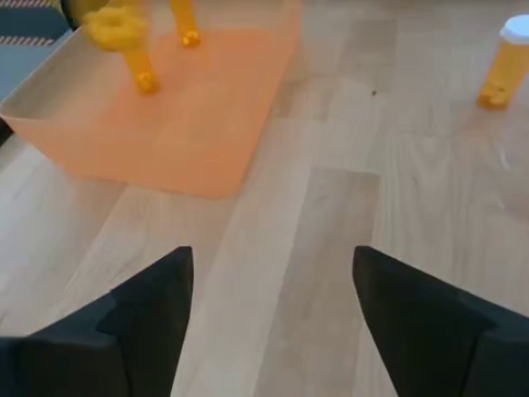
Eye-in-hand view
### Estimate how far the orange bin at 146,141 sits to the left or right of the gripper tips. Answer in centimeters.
7.1 centimeters to the left

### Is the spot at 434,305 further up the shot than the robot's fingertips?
no

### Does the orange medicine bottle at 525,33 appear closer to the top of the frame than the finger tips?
yes

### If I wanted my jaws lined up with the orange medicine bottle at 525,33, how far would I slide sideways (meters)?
0.171 meters to the right

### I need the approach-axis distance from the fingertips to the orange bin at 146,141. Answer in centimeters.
12.3 centimeters

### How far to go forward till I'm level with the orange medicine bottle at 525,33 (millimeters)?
155 millimeters

